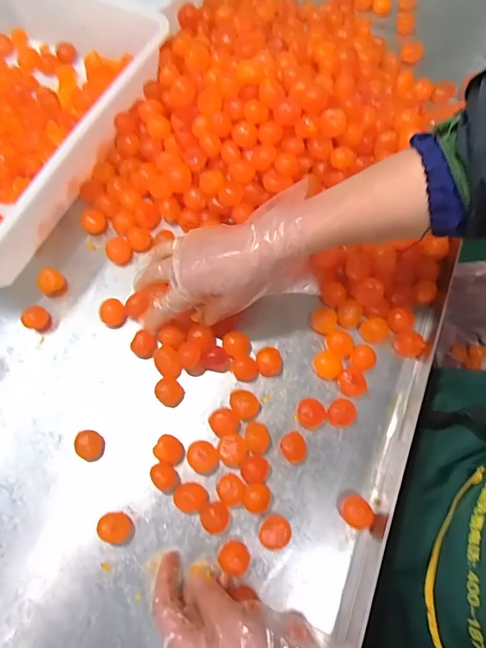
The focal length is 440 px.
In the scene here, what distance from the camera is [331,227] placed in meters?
0.381

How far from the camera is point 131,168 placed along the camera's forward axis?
564 millimetres

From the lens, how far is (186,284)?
43.0 centimetres

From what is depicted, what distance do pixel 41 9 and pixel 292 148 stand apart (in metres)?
0.448

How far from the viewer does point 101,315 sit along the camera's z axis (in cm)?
49.8

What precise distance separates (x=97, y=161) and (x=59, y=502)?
415 millimetres

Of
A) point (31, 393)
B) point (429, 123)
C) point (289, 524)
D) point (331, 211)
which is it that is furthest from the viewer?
point (429, 123)

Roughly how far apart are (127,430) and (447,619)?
34.7cm

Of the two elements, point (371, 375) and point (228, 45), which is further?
point (228, 45)

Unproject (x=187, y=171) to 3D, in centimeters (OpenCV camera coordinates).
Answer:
(-6.6, -18.1, 51.7)

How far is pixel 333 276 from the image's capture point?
512 millimetres

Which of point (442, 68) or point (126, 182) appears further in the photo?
point (442, 68)

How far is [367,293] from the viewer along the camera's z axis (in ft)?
1.599

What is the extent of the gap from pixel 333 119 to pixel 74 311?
1.229ft

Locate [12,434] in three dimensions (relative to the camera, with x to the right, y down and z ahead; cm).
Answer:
(-24.4, 11.7, 46.1)

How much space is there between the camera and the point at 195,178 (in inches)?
21.22

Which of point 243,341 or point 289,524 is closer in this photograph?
point 289,524

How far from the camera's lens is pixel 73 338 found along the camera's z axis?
504mm

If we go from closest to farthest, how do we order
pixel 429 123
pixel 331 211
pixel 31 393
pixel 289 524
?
pixel 331 211 → pixel 289 524 → pixel 31 393 → pixel 429 123

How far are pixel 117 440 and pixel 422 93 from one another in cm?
61.8

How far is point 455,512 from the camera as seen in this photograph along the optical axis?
422 mm

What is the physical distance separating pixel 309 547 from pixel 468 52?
730 mm

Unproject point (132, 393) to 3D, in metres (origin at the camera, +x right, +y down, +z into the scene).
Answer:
(-0.122, 0.077, 0.480)
